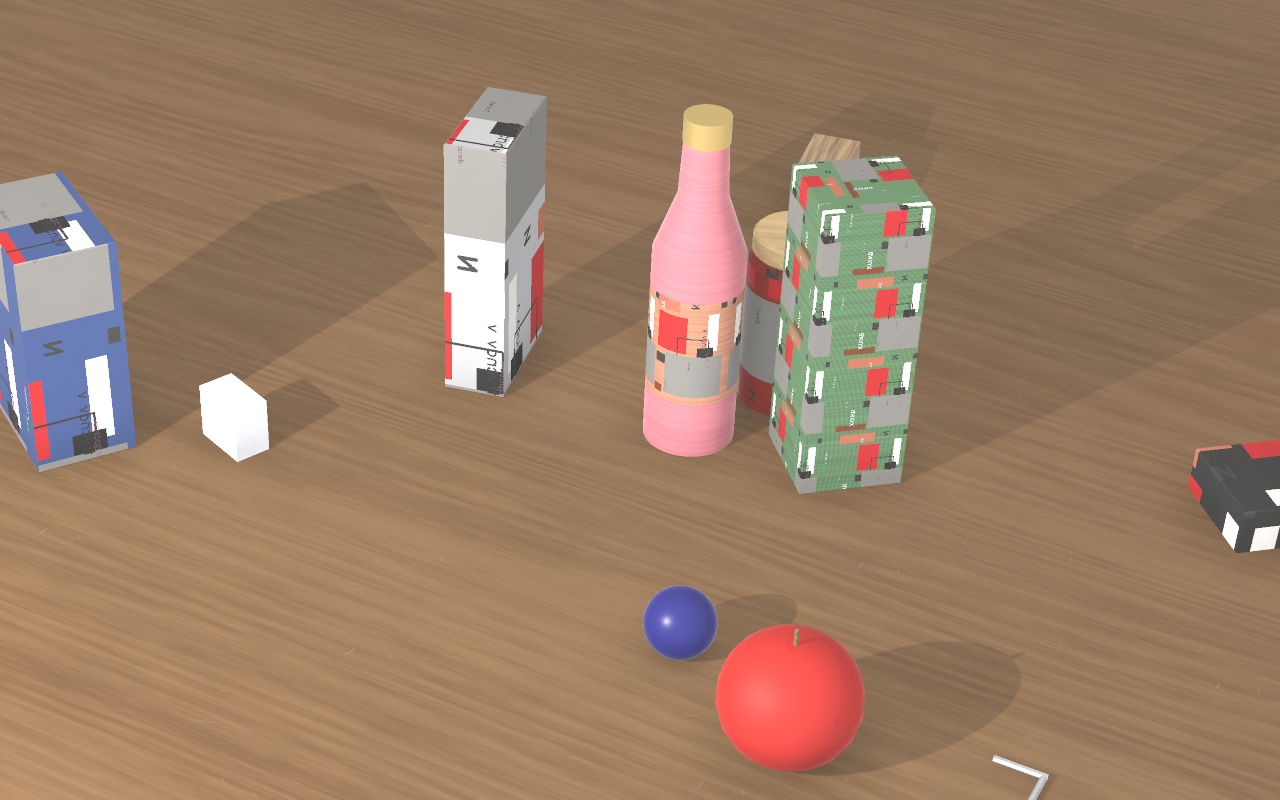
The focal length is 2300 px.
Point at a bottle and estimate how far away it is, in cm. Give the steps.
Location: (696, 298)
Edge pixels: (650, 277), (744, 283)
Span in pixels = √((744 - 650)² + (283 - 277)²) = 94 px
Actual span ≈ 5.9 cm
Distance = focal length · actual span / span in pixels = 2300 · 5.9 / 94 = 144.4 cm
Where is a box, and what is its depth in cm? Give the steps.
Location: (494, 239)
Edge pixels: (489, 394), (496, 88)
Span in pixels = √((496 - 489)² + (394 - 88)²) = 306 px
Actual span ≈ 20.3 cm
Distance = focal length · actual span / span in pixels = 2300 · 20.3 / 306 = 152.6 cm
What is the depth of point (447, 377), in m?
1.54
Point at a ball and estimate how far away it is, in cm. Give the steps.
Location: (680, 622)
Edge pixels: (643, 622), (717, 622)
Span in pixels = 717 - 643 = 74 px
Actual span ≈ 4.2 cm
Distance = focal length · actual span / span in pixels = 2300 · 4.2 / 74 = 130.5 cm
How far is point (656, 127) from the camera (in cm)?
188.0
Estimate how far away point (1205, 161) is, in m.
1.87
